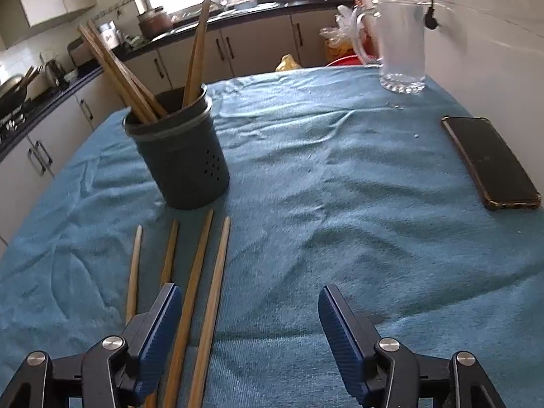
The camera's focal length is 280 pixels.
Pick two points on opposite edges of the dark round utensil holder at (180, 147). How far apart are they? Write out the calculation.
Real span ≈ 6.8 cm
Edges: (146, 163), (216, 136)
Span in pixels = √((216 − 146)² + (163 − 136)²) = 75 px
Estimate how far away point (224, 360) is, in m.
0.164
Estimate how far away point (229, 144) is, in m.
0.345
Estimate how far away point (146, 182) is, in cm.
32.8
